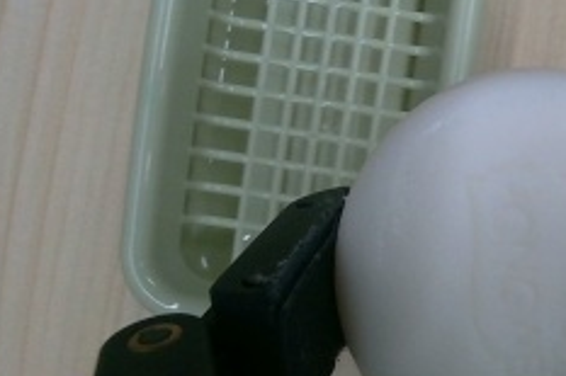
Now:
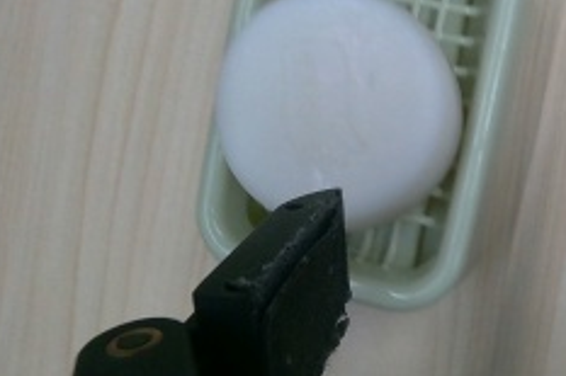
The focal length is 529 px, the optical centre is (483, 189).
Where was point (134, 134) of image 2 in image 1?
[30, 152]
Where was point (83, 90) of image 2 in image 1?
out of view
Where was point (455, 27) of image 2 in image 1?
[405, 36]
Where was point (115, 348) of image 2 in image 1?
on the gripper
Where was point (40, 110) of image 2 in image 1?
out of view
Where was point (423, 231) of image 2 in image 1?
hidden
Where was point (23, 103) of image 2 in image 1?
out of view
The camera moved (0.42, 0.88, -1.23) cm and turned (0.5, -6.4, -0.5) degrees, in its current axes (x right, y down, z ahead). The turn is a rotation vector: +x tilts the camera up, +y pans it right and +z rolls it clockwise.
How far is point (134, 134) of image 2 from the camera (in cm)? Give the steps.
Match in image 1: (30, 152)
Lens distortion: too large to triangulate
Depth by eye ≈ 19.8 cm
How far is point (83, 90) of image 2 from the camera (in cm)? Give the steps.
Match in image 1: out of view, so can't triangulate
Depth by eye ≈ 20.0 cm
